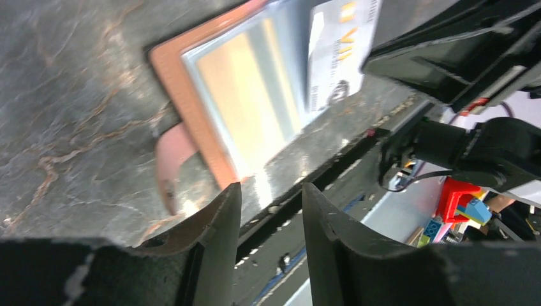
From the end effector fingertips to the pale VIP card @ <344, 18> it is 0.12 metres.
